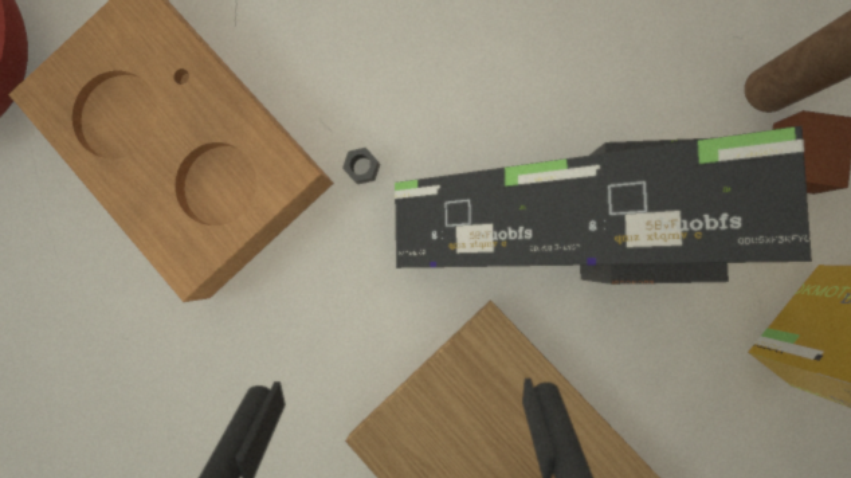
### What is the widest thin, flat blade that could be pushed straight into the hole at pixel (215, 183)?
4.1 cm

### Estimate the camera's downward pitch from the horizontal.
85 deg

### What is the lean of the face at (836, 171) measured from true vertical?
90 deg

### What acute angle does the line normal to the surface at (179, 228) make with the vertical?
0 deg

